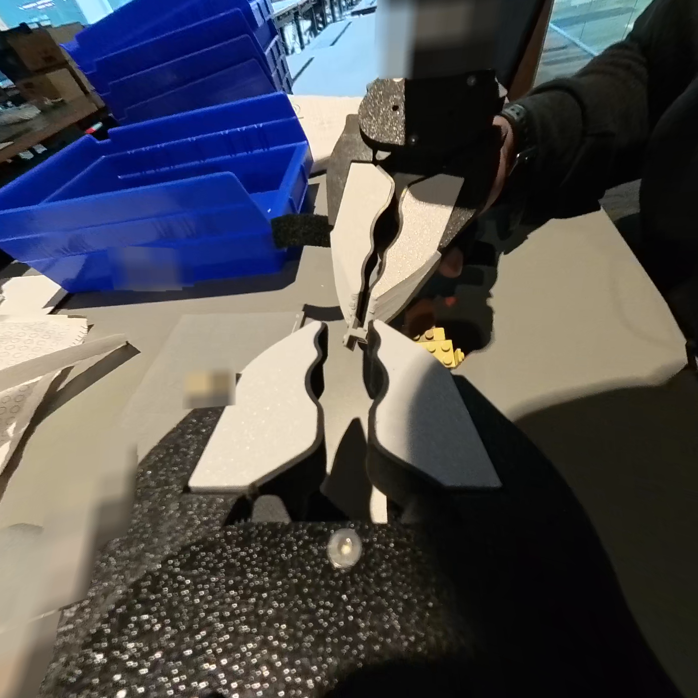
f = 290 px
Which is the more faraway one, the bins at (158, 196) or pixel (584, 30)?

pixel (584, 30)

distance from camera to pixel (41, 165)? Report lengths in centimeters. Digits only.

33.4

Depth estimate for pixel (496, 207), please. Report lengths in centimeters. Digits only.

30.3

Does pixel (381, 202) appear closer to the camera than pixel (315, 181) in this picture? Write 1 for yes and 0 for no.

1

